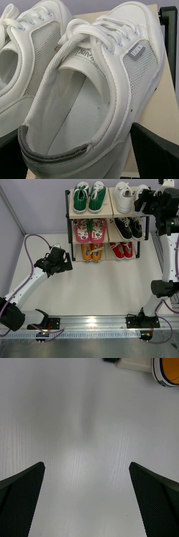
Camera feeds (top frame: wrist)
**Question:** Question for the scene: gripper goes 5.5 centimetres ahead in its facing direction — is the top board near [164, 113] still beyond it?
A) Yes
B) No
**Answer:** B)

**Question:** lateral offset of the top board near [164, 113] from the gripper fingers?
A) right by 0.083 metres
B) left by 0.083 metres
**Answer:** A)

